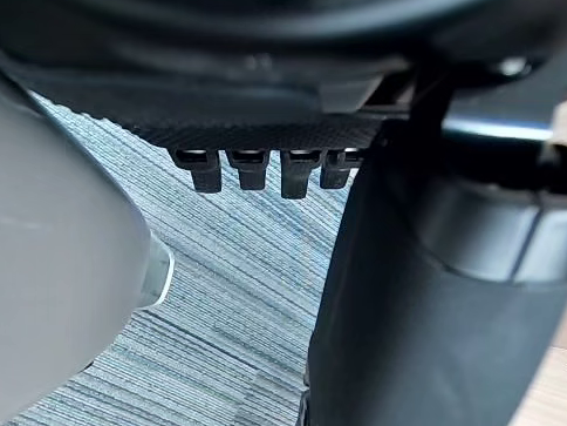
In camera coordinates, pixel x=147, y=25 has a depth of 4.7 centimeters.
Pixel x=322, y=121 sits 6.8 centimeters from the camera.
The z-distance from the camera to pixel x=143, y=170 is 48.0 centimeters.
Looking through the camera, pixel x=353, y=371 is about 5.5 centimeters away.
Straight-line distance, pixel x=192, y=279 to pixel x=353, y=371: 46.7 centimeters.
